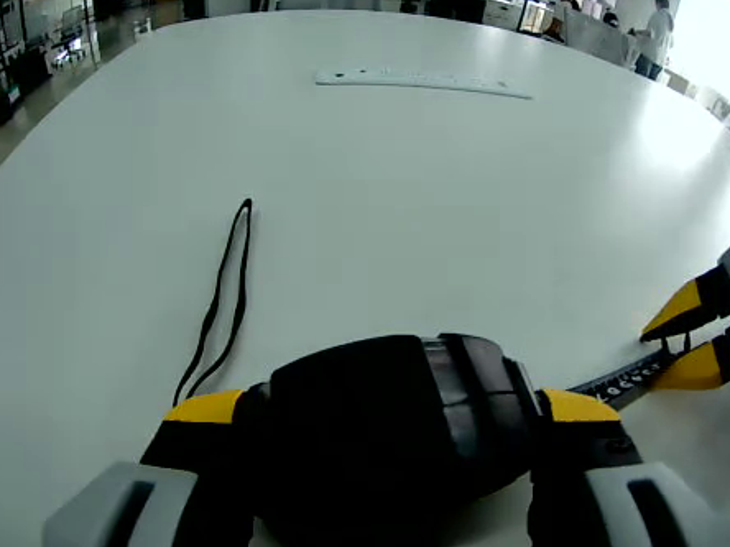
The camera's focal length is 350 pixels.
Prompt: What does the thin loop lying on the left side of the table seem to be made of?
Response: It seems to be made of a soft, flexible material such as fabric cord.

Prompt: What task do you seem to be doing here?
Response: I seem to be holding or handling a bulky black object over a white table, while another gripper holds a black strip with white characters.

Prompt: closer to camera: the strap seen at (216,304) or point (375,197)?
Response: The strap seen at (216,304)

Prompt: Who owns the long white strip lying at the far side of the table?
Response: I can't tell who owns it from the photo.

